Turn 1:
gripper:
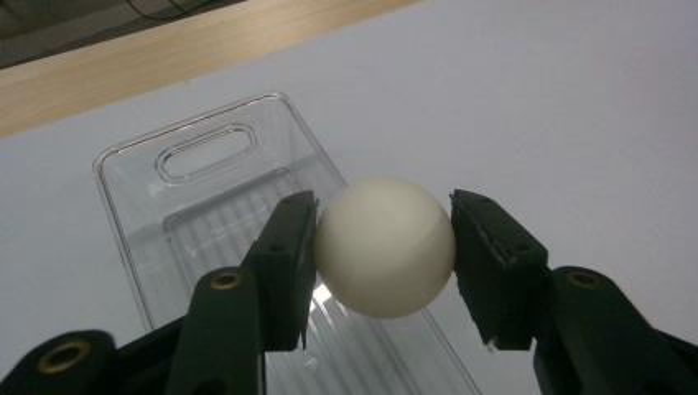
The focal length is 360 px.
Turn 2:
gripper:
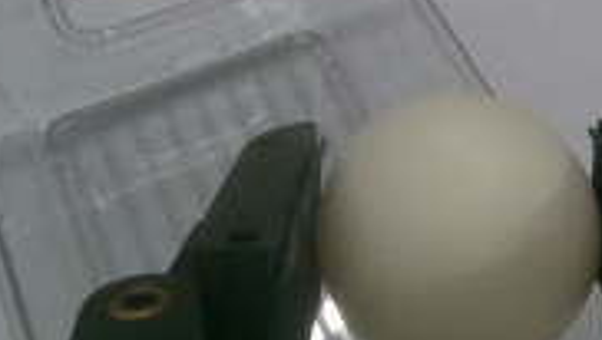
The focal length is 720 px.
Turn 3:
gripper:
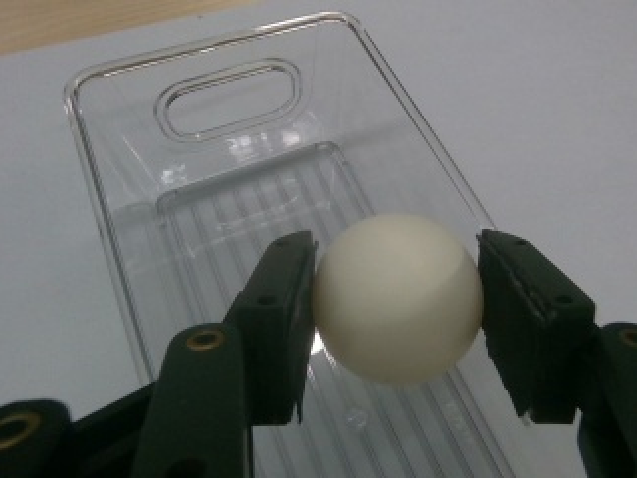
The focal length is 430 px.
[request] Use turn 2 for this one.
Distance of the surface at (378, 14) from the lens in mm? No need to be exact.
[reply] 244mm
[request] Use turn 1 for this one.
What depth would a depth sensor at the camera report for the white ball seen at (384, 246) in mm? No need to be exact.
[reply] 82mm
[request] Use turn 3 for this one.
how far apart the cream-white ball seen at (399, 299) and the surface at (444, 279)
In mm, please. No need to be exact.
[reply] 11mm
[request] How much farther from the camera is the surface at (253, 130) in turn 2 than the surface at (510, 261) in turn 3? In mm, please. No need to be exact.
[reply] 144mm
